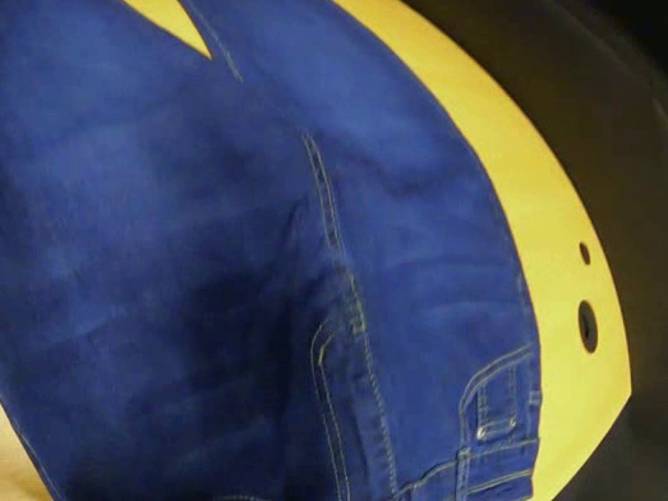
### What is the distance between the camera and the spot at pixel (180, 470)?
About 0.130 meters.

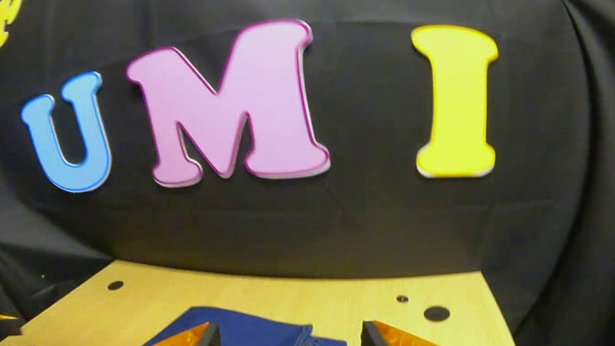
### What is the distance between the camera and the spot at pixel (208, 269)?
About 0.670 meters.

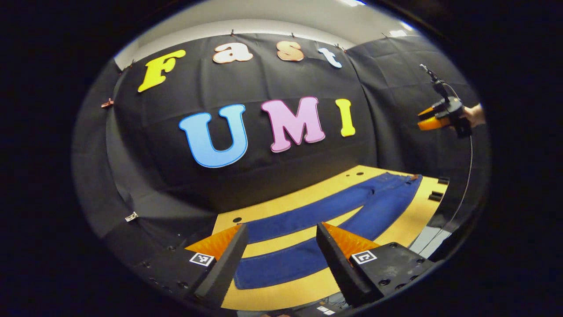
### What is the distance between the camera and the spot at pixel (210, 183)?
About 0.561 meters.

